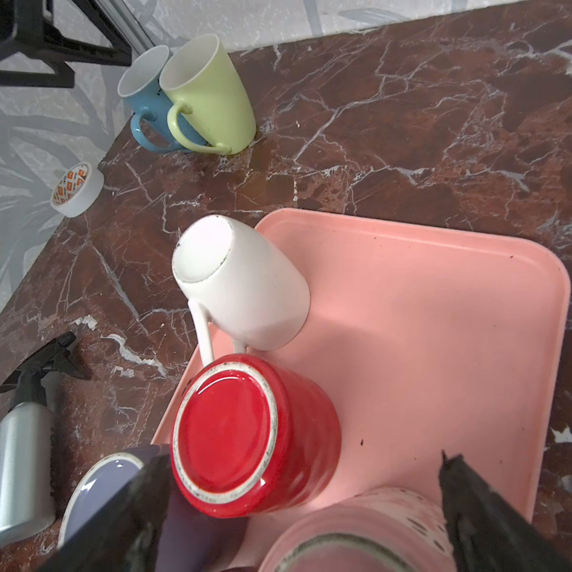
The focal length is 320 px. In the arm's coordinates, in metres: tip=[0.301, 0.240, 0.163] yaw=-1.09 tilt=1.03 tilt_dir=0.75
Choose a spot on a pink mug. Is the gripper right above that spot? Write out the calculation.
Pink mug: at (355, 529)
Spot straight below the gripper: (389, 474)
Gap right in the picture ≈ 0.006 m, ignoring height (the point only appears left of the landing spot because of the viewpoint)
Gap up in the picture ≈ -0.017 m
Picture right, in the arm's axes = (cos(yaw), sin(yaw)) = (cos(-1.09), sin(-1.09)) = (0.462, -0.887)
Picture up, in the arm's axes = (-sin(yaw), cos(yaw)) = (0.887, 0.462)
Move = gap right × picture right + gap up × picture up = 0.006 × (0.462, -0.887) + (-0.017) × (0.887, 0.462) = (-0.012, -0.013) m
Goal = tip + move = (0.301, 0.240) + (-0.012, -0.013) = (0.289, 0.227) m
Length of the move = √((-0.012)² + (-0.013)²) = 0.018 m
Lined up (within 0.02 m)? 0.018 < 0.02, so yes
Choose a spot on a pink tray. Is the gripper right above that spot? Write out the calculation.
Pink tray: at (449, 297)
Spot straight below the gripper: (389, 474)
Gap right in the picture ≈ 0.062 m
Gap up in the picture ≈ 0.111 m
Picture right, in the arm's axes = (cos(yaw), sin(yaw)) = (cos(-1.09), sin(-1.09)) = (0.462, -0.887)
Picture up, in the arm's axes = (-sin(yaw), cos(yaw)) = (0.887, 0.462)
Move = gap right × picture right + gap up × picture up = 0.062 × (0.462, -0.887) + 0.111 × (0.887, 0.462) = (0.127, -0.004) m
Goal = tip + move = (0.301, 0.240) + (0.127, -0.004) = (0.428, 0.236) m
Length of the move = √(0.127² + (-0.004)²) = 0.127 m
Lined up (within 0.02 m)? 0.127 ≥ 0.02, so no
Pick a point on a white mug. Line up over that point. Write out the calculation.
White mug: at (242, 287)
Spot straight below the gripper: (389, 474)
Gap right in the picture ≈ -0.071 m
Gap up in the picture ≈ 0.107 m
Picture right, in the arm's axes = (cos(yaw), sin(yaw)) = (cos(-1.09), sin(-1.09)) = (0.462, -0.887)
Picture up, in the arm's axes = (-sin(yaw), cos(yaw)) = (0.887, 0.462)
Move = gap right × picture right + gap up × picture up = -0.071 × (0.462, -0.887) + 0.107 × (0.887, 0.462) = (0.062, 0.112) m
Goal = tip + move = (0.301, 0.240) + (0.062, 0.112) = (0.363, 0.352) m
Length of the move = √(0.062² + 0.112²) = 0.128 m
Already lined up (within 0.02 m)? 0.128 ≥ 0.02, so no
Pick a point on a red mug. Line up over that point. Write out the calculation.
Red mug: at (232, 435)
Spot straight below the gripper: (389, 474)
Gap right in the picture ≈ -0.069 m
Gap up in the picture ≈ 0.019 m
Picture right, in the arm's axes = (cos(yaw), sin(yaw)) = (cos(-1.09), sin(-1.09)) = (0.462, -0.887)
Picture up, in the arm's axes = (-sin(yaw), cos(yaw)) = (0.887, 0.462)
Move = gap right × picture right + gap up × picture up = -0.069 × (0.462, -0.887) + 0.019 × (0.887, 0.462) = (-0.015, 0.070) m
Goal = tip + move = (0.301, 0.240) + (-0.015, 0.070) = (0.286, 0.310) m
Length of the move = √((-0.015)² + 0.070²) = 0.072 m
Already lined up (within 0.02 m)? 0.072 ≥ 0.02, so no
